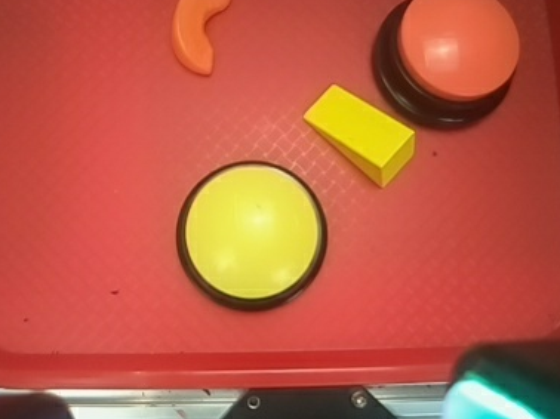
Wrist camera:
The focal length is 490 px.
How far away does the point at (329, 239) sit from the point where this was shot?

301 mm

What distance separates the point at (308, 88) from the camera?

317 mm

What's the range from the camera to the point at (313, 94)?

316 mm

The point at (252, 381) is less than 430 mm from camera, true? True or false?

true

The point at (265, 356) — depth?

288 mm

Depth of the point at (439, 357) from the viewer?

286 mm

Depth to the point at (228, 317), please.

292 mm

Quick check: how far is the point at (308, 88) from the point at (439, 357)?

184 mm

